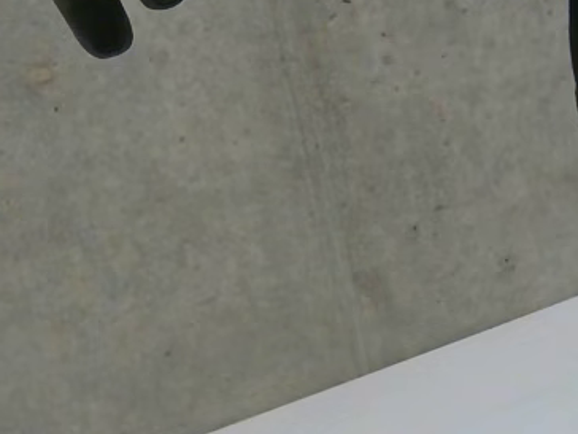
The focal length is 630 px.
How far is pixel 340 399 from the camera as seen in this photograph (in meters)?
0.70

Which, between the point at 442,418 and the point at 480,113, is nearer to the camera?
the point at 442,418

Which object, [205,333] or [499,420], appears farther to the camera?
[205,333]

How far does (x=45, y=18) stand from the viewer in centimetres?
62.8

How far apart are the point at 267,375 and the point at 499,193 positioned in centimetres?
35.7

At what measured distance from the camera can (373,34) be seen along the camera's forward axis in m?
0.70

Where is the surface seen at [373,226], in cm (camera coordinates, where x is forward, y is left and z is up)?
(72.5, -10.0, -1.1)

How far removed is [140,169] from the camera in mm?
663

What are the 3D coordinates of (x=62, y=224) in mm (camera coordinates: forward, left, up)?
(652, 226, -8)

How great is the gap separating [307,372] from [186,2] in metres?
0.43

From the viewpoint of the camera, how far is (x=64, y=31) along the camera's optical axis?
0.63 metres

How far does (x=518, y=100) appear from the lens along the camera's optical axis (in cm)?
75.0

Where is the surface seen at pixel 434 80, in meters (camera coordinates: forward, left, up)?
(0.723, -0.172, 0.162)

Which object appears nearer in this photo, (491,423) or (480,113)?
(491,423)

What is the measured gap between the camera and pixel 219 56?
667 mm

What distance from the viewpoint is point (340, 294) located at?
28.54 inches

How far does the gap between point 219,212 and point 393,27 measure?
0.29m

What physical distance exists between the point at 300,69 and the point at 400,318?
316mm

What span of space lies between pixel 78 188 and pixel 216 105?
0.16m

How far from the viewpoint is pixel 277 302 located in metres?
0.71

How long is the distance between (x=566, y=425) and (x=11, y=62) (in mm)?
617
